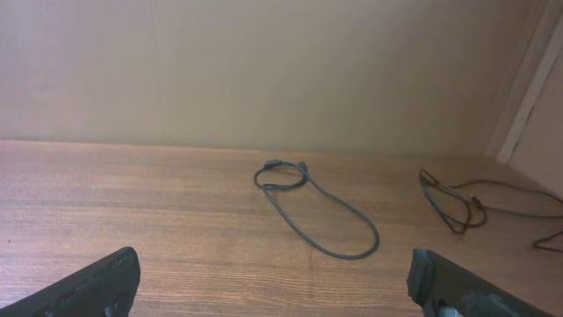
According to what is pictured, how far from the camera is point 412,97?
60.7 centimetres

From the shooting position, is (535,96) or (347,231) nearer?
(347,231)

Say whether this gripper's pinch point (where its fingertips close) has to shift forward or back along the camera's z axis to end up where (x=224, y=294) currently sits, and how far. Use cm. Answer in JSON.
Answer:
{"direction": "forward", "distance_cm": 20.1}

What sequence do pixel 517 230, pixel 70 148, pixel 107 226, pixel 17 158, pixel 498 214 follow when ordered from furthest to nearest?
pixel 70 148, pixel 17 158, pixel 498 214, pixel 517 230, pixel 107 226

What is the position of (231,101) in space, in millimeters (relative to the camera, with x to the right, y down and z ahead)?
(-99, -117, 601)

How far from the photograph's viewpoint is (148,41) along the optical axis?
54.5 cm

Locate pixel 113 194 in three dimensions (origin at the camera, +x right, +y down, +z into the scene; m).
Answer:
(-0.260, 0.058, 0.447)

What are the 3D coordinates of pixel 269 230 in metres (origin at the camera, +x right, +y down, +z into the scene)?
(-0.013, 0.099, 0.391)

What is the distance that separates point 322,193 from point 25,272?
397 mm

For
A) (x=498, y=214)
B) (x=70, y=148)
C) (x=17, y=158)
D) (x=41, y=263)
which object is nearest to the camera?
(x=41, y=263)

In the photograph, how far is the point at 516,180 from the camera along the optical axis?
0.565 metres

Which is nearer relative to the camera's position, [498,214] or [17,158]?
[498,214]

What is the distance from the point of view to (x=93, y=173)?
499 mm

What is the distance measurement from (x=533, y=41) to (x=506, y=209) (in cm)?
35.2

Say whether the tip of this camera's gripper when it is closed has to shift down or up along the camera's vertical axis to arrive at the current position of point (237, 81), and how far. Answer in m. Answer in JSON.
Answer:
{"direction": "up", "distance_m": 0.190}

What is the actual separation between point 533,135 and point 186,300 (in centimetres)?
72.5

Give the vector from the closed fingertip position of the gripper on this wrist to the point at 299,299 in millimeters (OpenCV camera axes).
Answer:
(22, 113, 201)

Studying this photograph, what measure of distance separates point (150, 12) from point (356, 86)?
1.387 ft

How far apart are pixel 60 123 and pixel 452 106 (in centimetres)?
85.2

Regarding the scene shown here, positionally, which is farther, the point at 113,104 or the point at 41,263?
the point at 113,104

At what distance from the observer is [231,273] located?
32.2cm

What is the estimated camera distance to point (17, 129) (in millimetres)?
613

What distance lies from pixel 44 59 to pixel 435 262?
726 millimetres

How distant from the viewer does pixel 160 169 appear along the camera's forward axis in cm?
52.9

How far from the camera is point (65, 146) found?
59.2 centimetres

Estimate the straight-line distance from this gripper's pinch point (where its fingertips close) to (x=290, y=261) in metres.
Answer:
0.263

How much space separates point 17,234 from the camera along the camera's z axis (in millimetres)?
356
